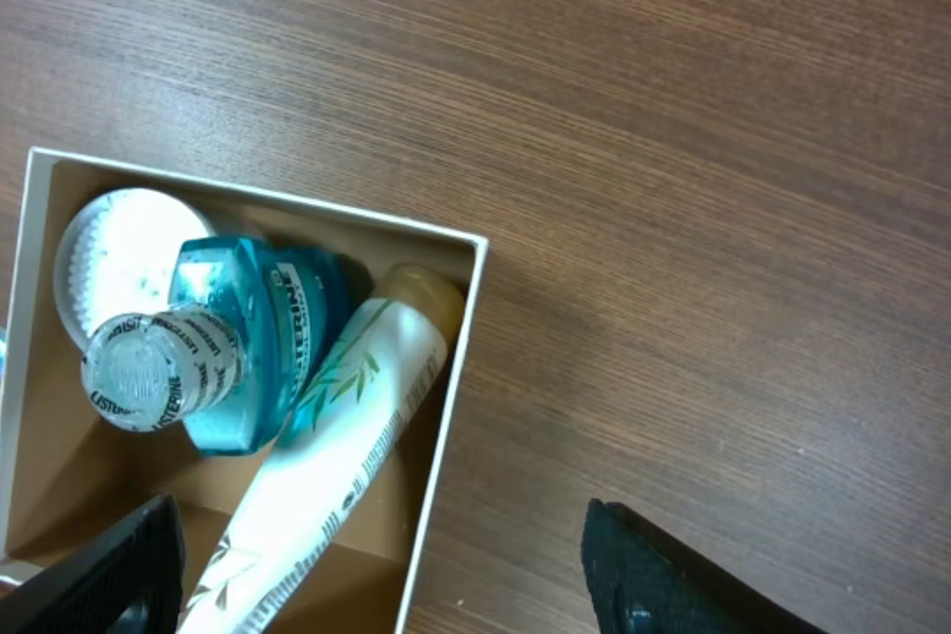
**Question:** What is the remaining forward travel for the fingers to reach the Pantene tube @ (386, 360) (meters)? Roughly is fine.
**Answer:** 0.14 meters ahead.

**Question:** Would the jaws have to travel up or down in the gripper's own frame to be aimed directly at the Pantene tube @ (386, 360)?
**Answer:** It's down.

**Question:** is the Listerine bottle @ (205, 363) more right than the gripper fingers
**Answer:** No

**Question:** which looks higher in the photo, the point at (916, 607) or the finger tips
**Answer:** The finger tips are higher in the photo.

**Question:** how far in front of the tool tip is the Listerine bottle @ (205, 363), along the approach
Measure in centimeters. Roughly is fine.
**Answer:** Close to 7 centimeters.

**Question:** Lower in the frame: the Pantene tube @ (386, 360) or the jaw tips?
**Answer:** The jaw tips are lower in the frame.

